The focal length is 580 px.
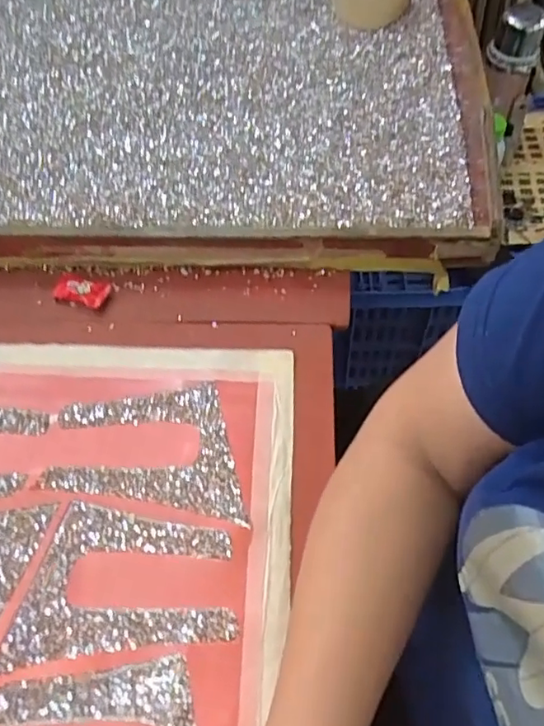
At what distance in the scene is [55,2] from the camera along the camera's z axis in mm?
732

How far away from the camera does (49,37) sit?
698 millimetres

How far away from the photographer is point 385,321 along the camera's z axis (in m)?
0.935

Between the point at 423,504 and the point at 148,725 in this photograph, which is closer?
the point at 423,504

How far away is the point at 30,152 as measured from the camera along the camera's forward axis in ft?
1.971

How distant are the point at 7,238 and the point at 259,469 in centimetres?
30.2

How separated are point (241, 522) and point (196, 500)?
0.120ft

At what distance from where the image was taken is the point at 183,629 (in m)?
0.374

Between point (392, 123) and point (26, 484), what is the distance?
0.477 metres

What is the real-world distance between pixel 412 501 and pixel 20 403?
316 mm

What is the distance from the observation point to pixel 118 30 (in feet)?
2.254

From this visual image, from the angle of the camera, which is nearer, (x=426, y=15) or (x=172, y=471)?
(x=172, y=471)

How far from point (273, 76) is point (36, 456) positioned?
0.473 metres

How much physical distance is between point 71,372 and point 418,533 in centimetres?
30.4

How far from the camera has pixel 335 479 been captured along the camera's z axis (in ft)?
1.093

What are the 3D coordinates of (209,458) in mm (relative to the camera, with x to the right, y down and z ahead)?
(-46, 71, 430)

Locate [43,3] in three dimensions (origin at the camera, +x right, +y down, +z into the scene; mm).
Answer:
(-287, -451, 729)

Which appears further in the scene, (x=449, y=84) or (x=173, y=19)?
(x=173, y=19)

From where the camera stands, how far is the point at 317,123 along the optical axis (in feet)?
1.921

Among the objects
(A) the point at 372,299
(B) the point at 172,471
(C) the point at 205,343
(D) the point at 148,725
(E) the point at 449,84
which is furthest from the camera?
(A) the point at 372,299

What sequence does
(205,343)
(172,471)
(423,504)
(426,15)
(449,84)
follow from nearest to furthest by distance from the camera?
1. (423,504)
2. (172,471)
3. (205,343)
4. (449,84)
5. (426,15)

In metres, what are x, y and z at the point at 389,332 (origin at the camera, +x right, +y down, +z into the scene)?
(0.193, -0.051, 0.955)

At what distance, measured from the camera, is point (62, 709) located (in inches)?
13.99
